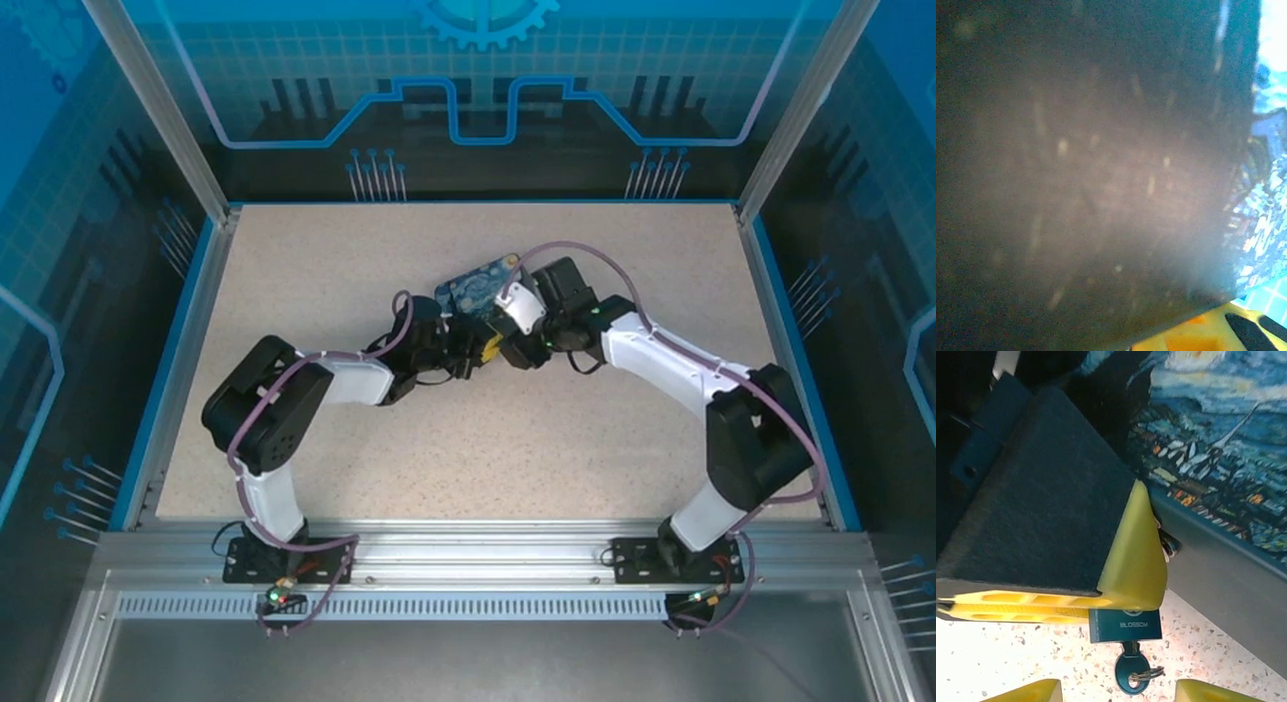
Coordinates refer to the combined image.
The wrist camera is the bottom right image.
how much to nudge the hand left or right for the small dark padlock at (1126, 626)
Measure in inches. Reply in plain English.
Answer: Measured sideways from the fingers, the position of the small dark padlock at (1126, 626) is 0.1 inches to the right.
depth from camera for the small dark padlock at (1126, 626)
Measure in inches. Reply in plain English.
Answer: The distance between the lens and the small dark padlock at (1126, 626) is 4.4 inches.
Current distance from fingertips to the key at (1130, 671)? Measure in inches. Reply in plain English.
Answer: The gap from the gripper tips to the key at (1130, 671) is around 0.8 inches.
